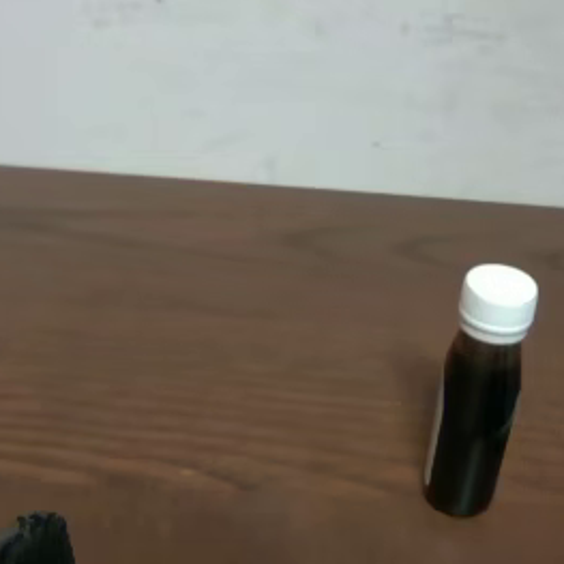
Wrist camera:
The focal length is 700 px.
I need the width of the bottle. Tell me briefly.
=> About 3.2 cm, judging by the image.
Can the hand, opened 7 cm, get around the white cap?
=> yes
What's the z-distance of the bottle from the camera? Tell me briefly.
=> I'd say 28.1 cm.
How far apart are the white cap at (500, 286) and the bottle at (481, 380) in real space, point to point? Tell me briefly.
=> My estimate is 4.0 cm.
